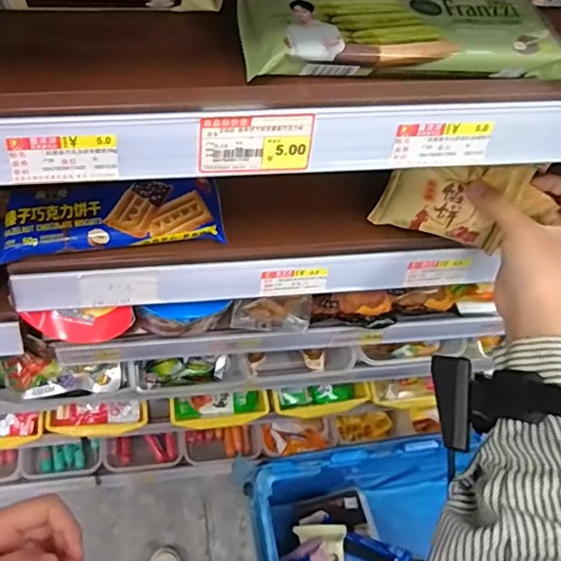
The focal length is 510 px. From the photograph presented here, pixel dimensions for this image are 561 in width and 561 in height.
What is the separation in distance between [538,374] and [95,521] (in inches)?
44.04

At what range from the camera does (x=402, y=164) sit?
0.342 meters

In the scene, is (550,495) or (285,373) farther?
(285,373)

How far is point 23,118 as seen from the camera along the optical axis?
25.8cm

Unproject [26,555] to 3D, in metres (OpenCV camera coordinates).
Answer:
(-0.162, 0.171, 0.332)

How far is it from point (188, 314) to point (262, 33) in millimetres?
302

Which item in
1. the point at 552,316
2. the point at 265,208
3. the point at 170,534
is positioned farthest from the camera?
the point at 170,534

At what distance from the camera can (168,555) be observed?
1250 mm

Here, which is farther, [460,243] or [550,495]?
[460,243]

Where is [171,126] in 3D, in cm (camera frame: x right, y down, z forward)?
(-6.4, -9.1, 28.3)

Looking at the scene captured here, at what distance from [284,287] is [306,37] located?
260mm

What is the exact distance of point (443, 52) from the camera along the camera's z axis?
308mm

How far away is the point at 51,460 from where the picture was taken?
1110 mm

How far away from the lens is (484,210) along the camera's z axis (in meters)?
0.470

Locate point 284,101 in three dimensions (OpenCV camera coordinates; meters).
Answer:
(0.002, -0.108, 0.297)

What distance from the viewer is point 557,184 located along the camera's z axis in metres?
0.473

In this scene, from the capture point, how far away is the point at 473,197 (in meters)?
0.476

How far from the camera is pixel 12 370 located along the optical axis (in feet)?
1.995

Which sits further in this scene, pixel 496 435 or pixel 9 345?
pixel 9 345

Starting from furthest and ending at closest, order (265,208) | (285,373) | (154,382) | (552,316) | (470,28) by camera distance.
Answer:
(285,373), (154,382), (265,208), (552,316), (470,28)

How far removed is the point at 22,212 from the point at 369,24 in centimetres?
31.6

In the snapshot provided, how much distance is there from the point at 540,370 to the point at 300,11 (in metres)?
0.302

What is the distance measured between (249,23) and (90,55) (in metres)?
0.112
